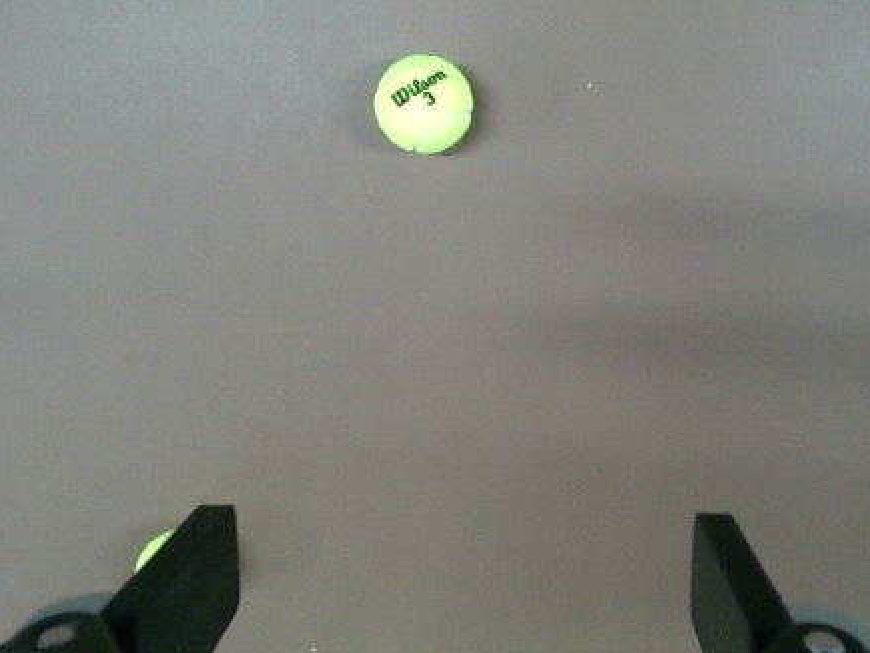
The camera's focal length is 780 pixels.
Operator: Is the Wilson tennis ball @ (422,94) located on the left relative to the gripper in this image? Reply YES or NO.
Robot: YES
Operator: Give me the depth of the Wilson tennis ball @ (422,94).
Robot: 523 mm
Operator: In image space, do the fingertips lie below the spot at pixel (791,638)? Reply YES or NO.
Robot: NO
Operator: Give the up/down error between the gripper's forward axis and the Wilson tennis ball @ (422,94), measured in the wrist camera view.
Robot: Up by 144 mm
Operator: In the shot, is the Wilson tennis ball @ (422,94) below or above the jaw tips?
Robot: Above
